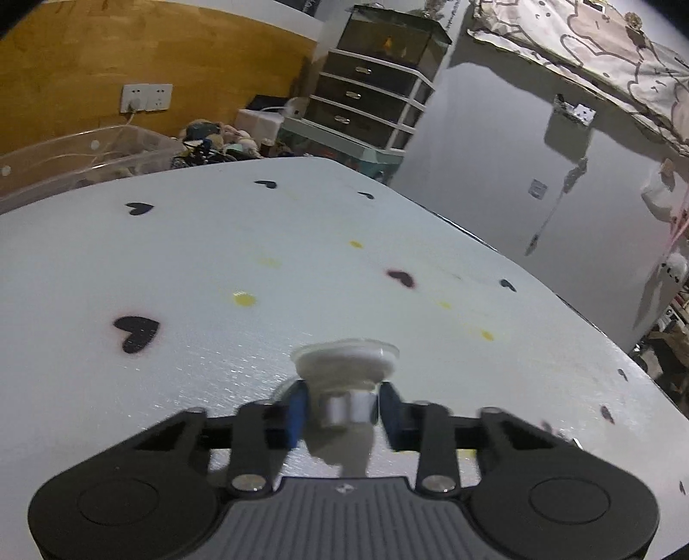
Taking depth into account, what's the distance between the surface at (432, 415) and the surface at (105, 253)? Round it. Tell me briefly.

Looks like 25 centimeters.

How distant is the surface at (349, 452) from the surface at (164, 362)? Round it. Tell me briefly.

Best guess: 11 centimeters.

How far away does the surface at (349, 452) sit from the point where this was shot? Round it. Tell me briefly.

Maybe 16 centimeters.

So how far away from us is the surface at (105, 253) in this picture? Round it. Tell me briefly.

20 centimeters.

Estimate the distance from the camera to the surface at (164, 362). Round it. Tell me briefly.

Around 16 centimeters.

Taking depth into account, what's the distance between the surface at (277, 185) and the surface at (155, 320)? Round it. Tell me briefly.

They're about 29 centimeters apart.

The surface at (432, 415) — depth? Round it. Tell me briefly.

The camera is 9 centimeters from the surface at (432, 415).

